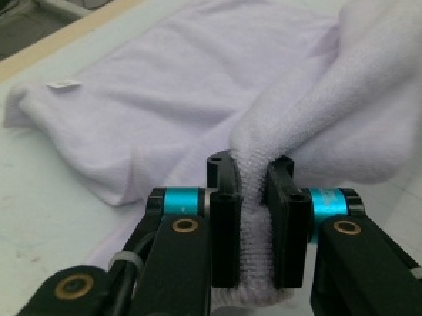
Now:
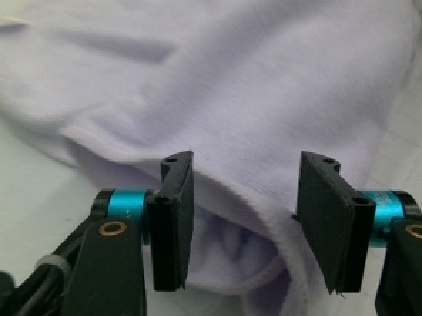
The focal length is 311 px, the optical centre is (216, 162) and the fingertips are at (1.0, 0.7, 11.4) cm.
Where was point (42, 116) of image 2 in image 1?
[94, 164]
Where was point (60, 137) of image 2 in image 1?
[108, 182]
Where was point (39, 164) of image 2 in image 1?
[92, 203]
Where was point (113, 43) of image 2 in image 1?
[148, 101]
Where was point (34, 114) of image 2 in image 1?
[88, 162]
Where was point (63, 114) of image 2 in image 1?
[109, 163]
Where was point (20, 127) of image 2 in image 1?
[77, 173]
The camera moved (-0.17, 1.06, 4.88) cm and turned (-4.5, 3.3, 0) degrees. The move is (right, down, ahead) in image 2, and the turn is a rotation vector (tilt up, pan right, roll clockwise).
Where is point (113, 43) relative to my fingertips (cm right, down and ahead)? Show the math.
Same point in image 1: (148, 101)
Lens distortion: small
Corrected for the turn = (148, 101) rotated by (4.5, -3.3, 0) degrees = (127, 74)
Parallax in y = 74 - 43 = 31 px
Pixels from centre = 74 - 162 = -88 px
Depth = (focal length * move down - pixels from centre * move ahead) / parallax = (311 * 1.06 - (-88) * 4.88) / 31 = (329.66 - (-429.44)) / 31 = 759.1 / 31 = 24.5 cm
Right of the camera ~ -8.2 cm
Down from the camera ~ -9.5 cm
Offset = (right, down, depth) - fingertips = (-8.2, -9.5, 24.5) - (1.0, 0.7, 11.4) = (-9.2, -10.2, 13.1) cm
Between the fingers? no
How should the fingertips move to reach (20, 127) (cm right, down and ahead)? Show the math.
Same point in image 1: (77, 173)
Lens distortion: small
Corrected for the turn = (77, 173) rotated by (4.5, -3.3, 0) degrees = (55, 149)
Parallax in x = 55 - 20 = 35 px
Pixels from centre = 55 - 216 = -161 px
Depth = (focal length * move right - pixels from centre * move ahead) / parallax = (311 * (-0.17) - (-161) * 4.88) / 35 = (-52.87 - (-785.68)) / 35 = 732.81 / 35 = 20.9 cm
Right of the camera = (x - centre x) * depth / focal length = (20 - 216) * 20.9 / 311 = -13.2 cm
Down from the camera = (y - centre y) * depth / focal length = (127 - 162) * 20.9 / 311 = -2.4 cm
Offset = (right, down, depth) - fingertips = (-13.2, -2.4, 20.9) - (1.0, 0.7, 11.4) = (-14.2, -3.1, 9.5) cm
Between the fingers? no
